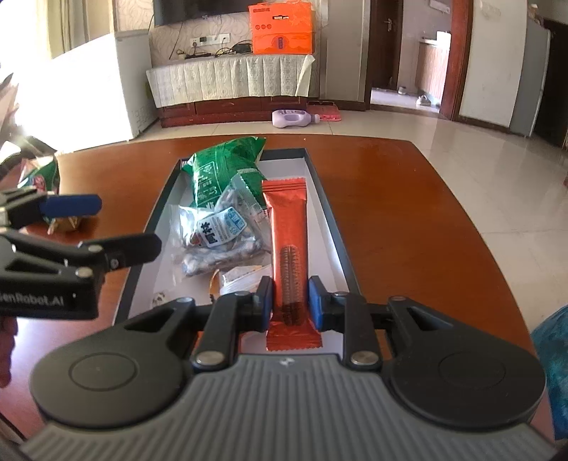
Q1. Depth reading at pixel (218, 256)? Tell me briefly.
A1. The depth is 0.7 ft.

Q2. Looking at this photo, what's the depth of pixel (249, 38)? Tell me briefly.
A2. Close to 5.8 ft.

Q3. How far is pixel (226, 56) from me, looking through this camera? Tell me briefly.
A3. The depth is 5.3 ft.

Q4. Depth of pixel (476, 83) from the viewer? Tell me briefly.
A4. 6.1 ft or so.

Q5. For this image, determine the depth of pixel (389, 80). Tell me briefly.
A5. Around 10.0 ft.

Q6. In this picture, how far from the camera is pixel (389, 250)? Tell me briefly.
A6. Depth: 0.8 ft.

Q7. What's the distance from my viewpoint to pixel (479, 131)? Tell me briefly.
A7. Approximately 6.6 ft.

